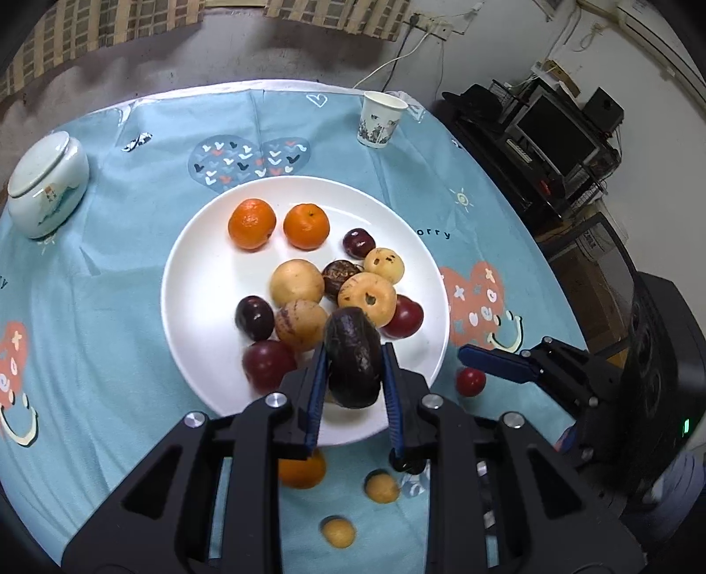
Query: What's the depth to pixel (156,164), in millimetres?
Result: 254 mm
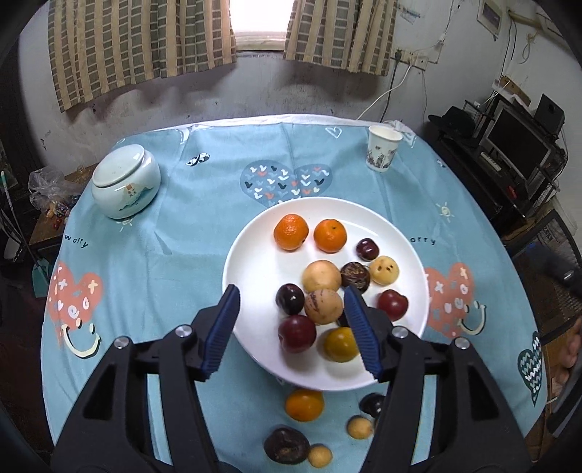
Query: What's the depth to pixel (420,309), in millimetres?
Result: 233 mm
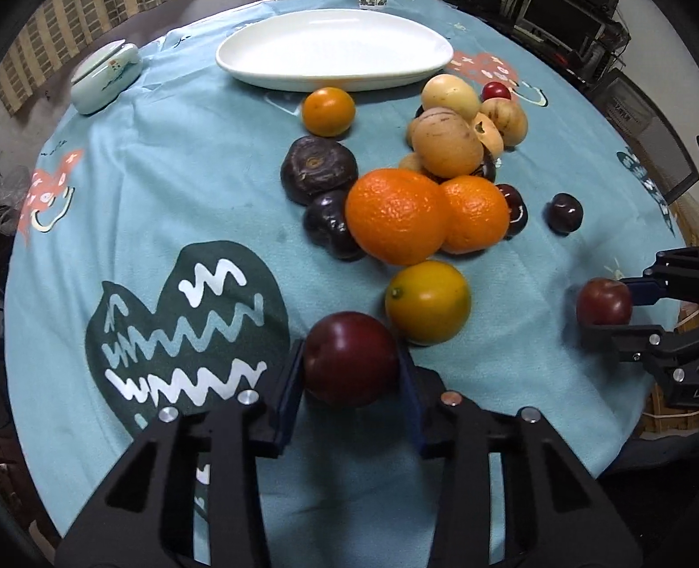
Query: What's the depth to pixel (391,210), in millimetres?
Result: 98 mm
